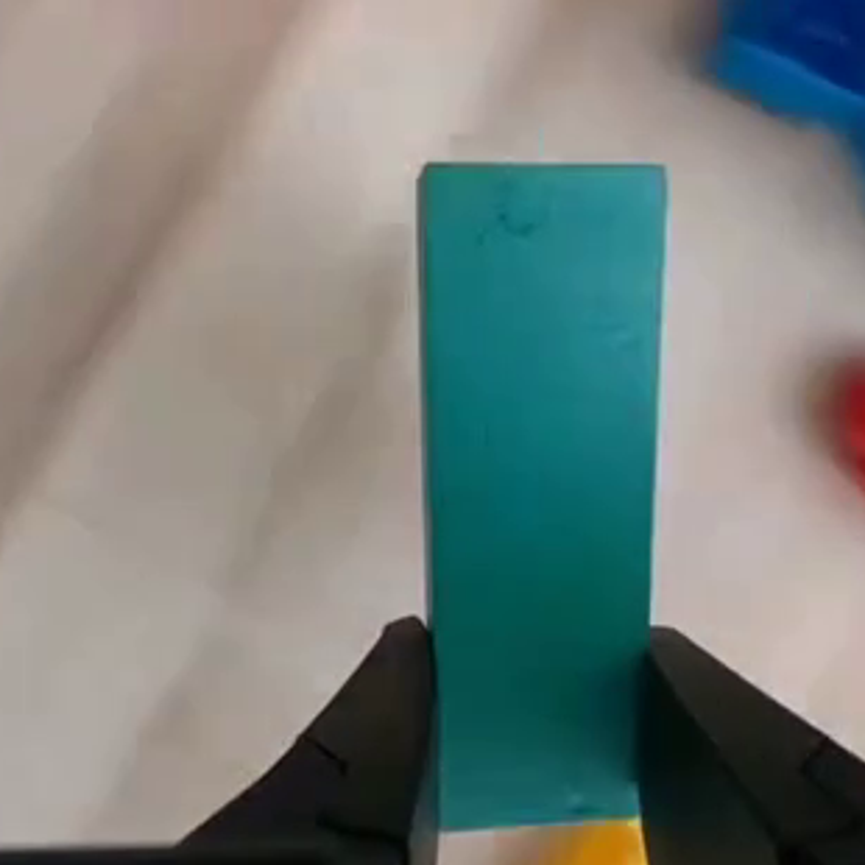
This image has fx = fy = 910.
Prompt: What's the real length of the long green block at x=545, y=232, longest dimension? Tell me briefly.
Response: Estimated 6.6cm.

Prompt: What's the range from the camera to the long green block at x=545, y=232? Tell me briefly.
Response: Maybe 8.2cm.

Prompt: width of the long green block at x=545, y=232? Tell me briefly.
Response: 2.2cm or so.

